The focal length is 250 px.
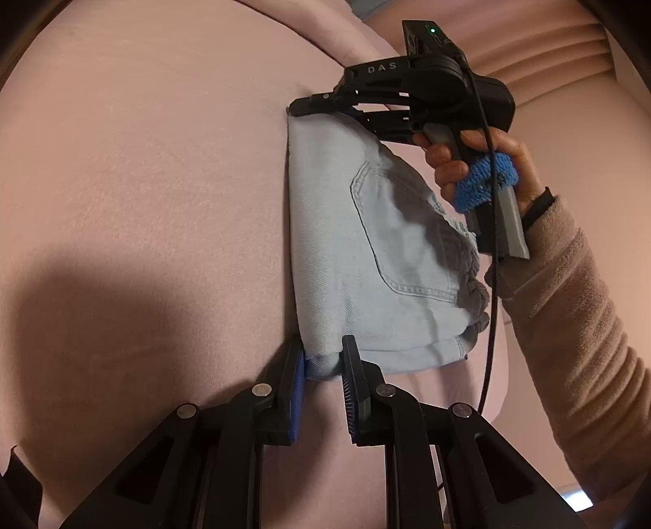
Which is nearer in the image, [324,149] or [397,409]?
[397,409]

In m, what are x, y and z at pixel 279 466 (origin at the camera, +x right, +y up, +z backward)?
(-0.020, -0.080, -0.081)

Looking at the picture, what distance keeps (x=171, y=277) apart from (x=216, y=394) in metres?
0.047

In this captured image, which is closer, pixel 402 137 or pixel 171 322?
pixel 171 322

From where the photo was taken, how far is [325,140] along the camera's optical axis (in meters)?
0.152

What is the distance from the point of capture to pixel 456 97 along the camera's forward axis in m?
0.117

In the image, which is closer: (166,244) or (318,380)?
(166,244)

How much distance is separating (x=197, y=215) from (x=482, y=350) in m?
0.438

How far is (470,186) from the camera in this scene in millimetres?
139

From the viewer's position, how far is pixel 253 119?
0.452ft

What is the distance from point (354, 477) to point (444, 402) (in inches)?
5.83

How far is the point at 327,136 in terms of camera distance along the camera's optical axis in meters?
0.153

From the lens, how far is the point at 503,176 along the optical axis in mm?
123

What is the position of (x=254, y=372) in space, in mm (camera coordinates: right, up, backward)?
(-29, -40, -94)

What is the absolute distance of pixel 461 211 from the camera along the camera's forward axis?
15.3 cm

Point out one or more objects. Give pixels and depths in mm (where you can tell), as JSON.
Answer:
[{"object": "ruffled waistband", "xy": [472, 285], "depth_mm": 208}, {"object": "pink bed", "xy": [143, 183], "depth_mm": 76}, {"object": "pants", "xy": [366, 252], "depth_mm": 148}, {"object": "beige sleeve", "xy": [578, 326]}, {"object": "back pocket", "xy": [401, 236], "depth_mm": 171}]

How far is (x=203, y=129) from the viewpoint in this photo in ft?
0.344

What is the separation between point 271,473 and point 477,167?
199mm
